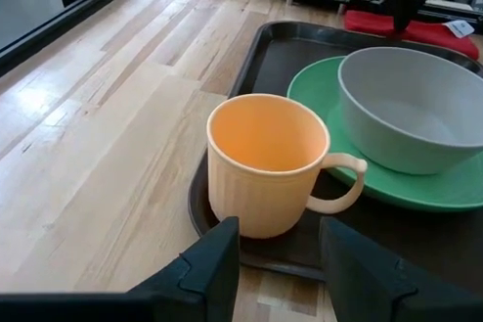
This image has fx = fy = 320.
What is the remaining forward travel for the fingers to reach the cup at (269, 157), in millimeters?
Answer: approx. 173 mm
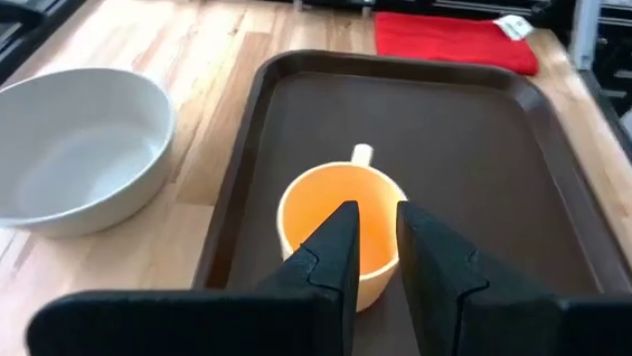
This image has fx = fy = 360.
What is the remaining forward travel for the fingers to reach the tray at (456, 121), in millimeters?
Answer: approx. 326 mm
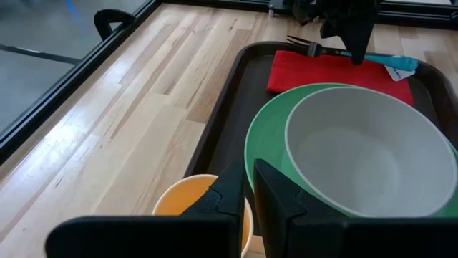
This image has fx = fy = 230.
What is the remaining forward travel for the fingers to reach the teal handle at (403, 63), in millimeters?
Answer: approx. 316 mm
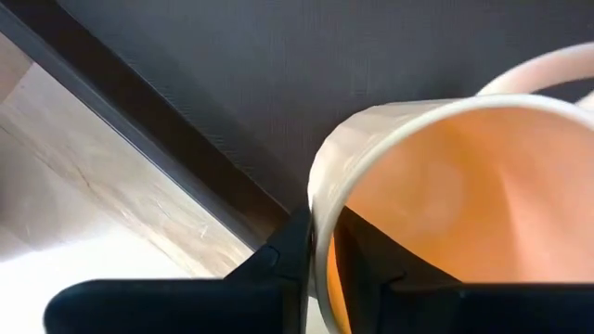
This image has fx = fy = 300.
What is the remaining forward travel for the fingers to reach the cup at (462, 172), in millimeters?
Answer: approx. 37 mm
